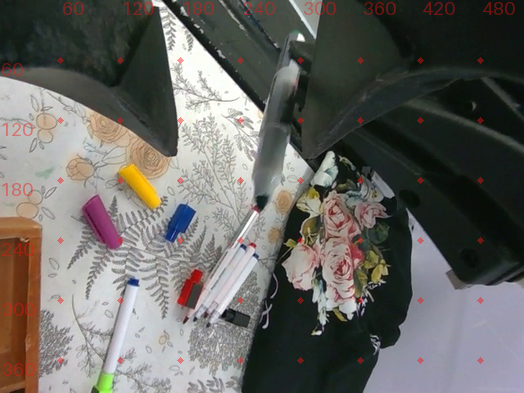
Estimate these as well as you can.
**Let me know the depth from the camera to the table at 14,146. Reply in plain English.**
The distance between the camera and the table at 14,146 comes out to 0.217 m.

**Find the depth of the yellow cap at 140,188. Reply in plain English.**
The camera sees the yellow cap at 140,188 at a depth of 0.272 m.

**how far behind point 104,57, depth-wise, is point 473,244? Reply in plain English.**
The depth of point 473,244 exceeds that of point 104,57 by 0.079 m.

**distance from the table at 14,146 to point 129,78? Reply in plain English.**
The 3D distance between the table at 14,146 and point 129,78 comes to 0.187 m.

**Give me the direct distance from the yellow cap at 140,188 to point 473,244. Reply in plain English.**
As the crow flies, the yellow cap at 140,188 to point 473,244 is 0.220 m.

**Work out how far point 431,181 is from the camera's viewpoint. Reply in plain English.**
From where the picture was taken, point 431,181 is about 0.148 m away.

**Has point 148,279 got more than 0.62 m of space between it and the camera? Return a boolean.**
false

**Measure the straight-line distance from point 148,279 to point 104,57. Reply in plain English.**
The real-world distance between point 148,279 and point 104,57 is approximately 0.253 m.

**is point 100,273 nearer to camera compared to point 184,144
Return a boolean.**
true

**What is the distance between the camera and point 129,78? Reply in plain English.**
The camera sees point 129,78 at a depth of 0.080 m.

